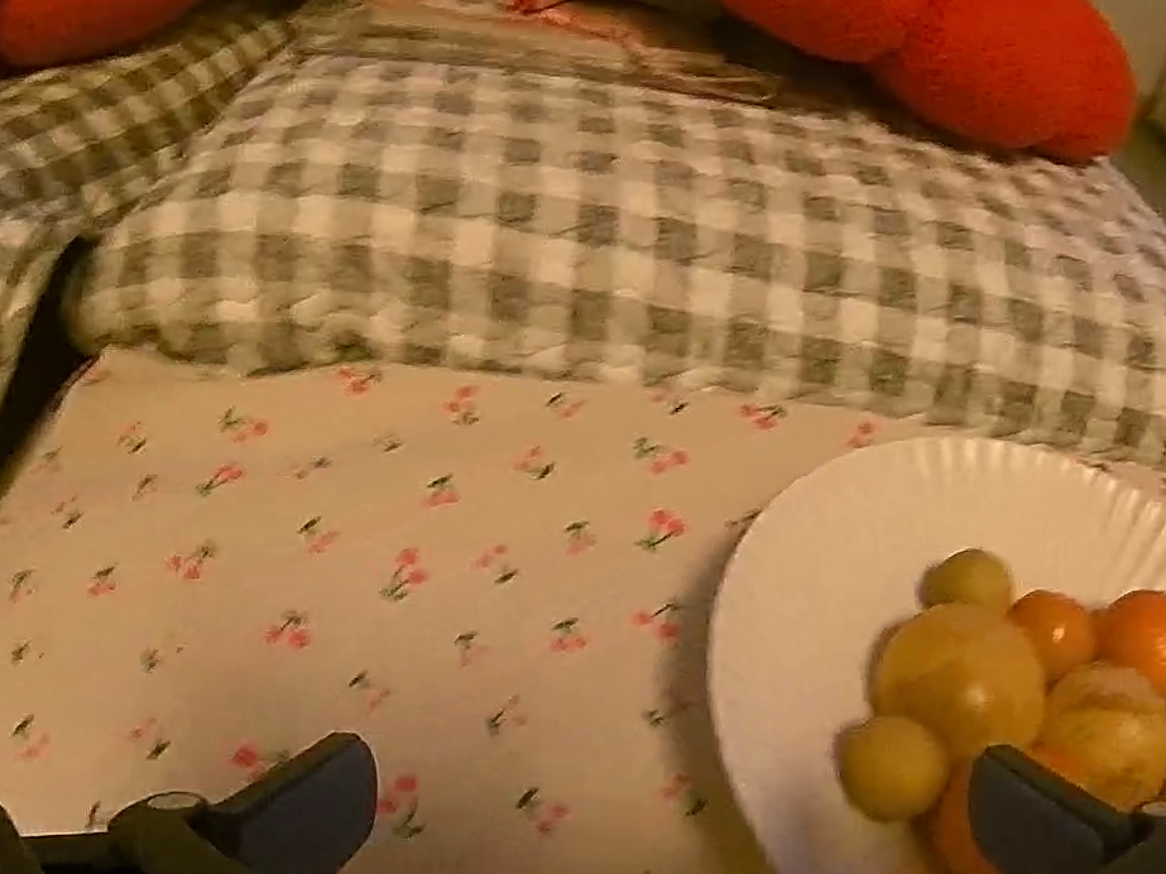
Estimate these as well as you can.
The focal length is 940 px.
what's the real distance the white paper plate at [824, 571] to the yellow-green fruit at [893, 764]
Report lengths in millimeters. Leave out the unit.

67

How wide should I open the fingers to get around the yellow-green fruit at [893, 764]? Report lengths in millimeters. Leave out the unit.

26

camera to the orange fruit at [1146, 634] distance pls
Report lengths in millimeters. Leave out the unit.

256

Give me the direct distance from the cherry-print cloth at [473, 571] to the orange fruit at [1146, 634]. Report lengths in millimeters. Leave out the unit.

207

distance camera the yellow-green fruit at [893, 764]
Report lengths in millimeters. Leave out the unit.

221

